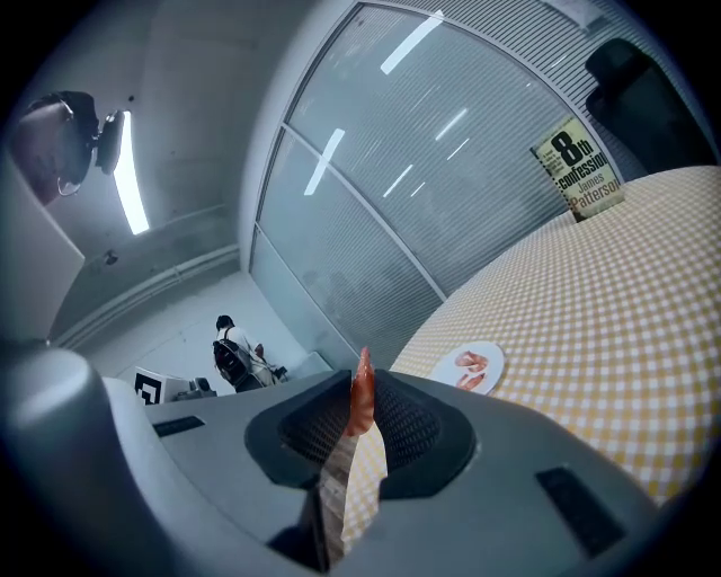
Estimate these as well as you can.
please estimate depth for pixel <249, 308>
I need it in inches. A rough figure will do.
91 in
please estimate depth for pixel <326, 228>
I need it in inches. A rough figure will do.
47 in
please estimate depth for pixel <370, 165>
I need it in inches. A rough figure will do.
33 in
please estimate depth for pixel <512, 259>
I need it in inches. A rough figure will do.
19 in
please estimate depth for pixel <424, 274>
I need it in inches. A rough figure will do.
36 in
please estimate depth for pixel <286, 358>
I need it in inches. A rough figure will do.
87 in
